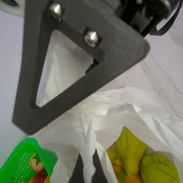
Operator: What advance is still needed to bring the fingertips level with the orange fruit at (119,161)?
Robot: 7.0 cm from the fingertips.
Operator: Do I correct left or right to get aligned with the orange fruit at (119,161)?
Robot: Pretty sure it's right.
